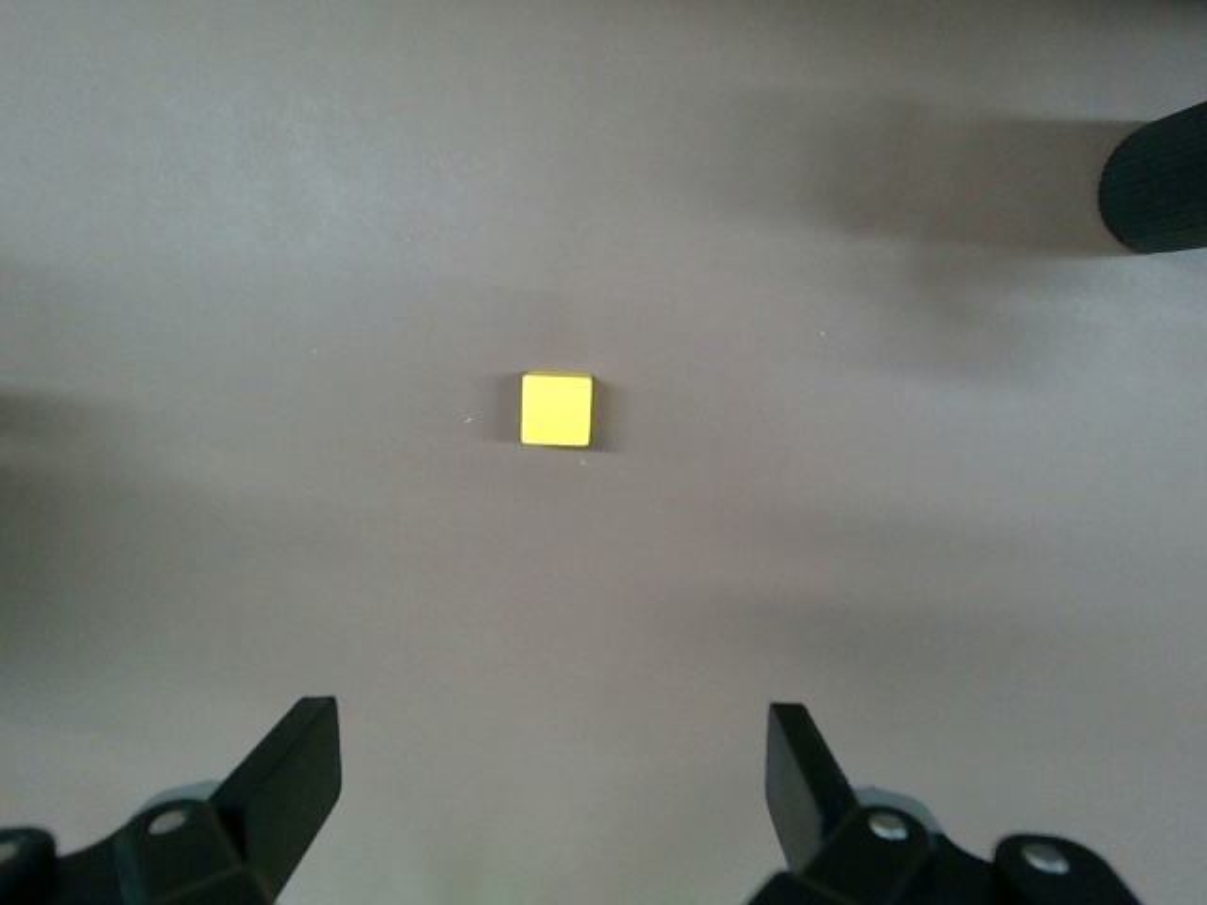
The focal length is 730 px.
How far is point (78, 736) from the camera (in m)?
0.63
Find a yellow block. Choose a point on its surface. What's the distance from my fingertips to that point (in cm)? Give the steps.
Where the fingertips would meet: pixel (560, 721), depth ~ 16.4 cm
Yellow block: pixel (555, 410), depth ~ 52.6 cm
Ahead = object depth - fingertip depth = 52.6 - 16.4 = 36.2 cm
Right of the fingertips ~ -2.7 cm
Down from the fingertips ~ -9.2 cm
Straight-line distance = sqrt(ahead**2 + right**2 + down**2) = sqrt(36.2**2 + (-2.7)**2 + (-9.2)**2) = 37.4 cm
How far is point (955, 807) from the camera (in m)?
0.64
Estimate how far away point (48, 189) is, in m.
0.55
